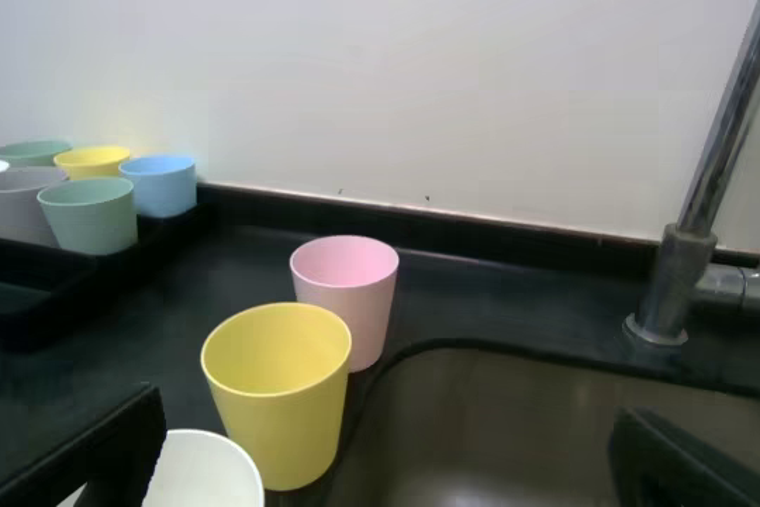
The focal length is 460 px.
Would a person facing the camera need to reach to their left to get the faucet at [705, 211]?
(A) yes
(B) no
(A) yes
From the camera's view, the pink cup at [344, 293] is on which side of the faucet at [705, 211]: left or right?
(A) right
(B) left
(B) left
If the photo is rotated 90 degrees clockwise, which ends up farther right: the pink cup at [344, 293] or the faucet at [705, 211]?
(A) the pink cup
(B) the faucet
(B) the faucet
